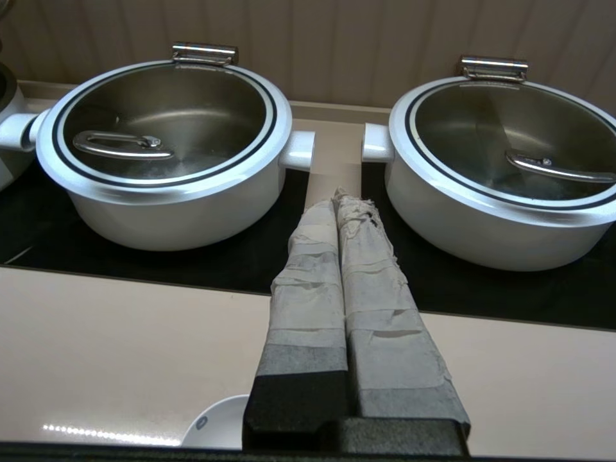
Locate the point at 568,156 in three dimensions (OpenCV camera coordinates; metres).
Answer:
(0.389, -0.111, 0.618)

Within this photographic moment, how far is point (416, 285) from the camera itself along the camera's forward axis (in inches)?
21.31

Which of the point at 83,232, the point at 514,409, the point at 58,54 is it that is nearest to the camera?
the point at 514,409

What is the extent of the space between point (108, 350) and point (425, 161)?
1.450ft

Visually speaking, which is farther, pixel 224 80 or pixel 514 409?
pixel 224 80

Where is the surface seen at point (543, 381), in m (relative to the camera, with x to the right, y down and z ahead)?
(0.263, 0.168, 0.460)

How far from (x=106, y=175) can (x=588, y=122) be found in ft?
2.209

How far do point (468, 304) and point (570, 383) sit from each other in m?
0.135

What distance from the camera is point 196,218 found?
488 millimetres

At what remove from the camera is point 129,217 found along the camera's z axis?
47.6cm

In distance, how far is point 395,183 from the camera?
0.583 meters

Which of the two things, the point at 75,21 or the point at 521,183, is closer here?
the point at 521,183

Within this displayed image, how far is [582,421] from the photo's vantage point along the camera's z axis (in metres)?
0.432

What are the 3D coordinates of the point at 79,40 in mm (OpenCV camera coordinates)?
(-413, -343, 737)

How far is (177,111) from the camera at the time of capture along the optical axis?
0.660 meters

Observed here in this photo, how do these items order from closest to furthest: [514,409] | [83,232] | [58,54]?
1. [514,409]
2. [83,232]
3. [58,54]

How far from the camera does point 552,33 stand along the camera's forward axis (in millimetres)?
644

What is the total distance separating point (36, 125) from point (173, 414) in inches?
17.38

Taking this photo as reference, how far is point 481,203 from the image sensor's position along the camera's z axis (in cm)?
48.3

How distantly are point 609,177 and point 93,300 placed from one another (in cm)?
66.9

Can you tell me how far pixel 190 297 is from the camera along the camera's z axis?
0.520m

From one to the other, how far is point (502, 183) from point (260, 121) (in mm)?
352

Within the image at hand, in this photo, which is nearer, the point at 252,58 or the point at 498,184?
the point at 498,184
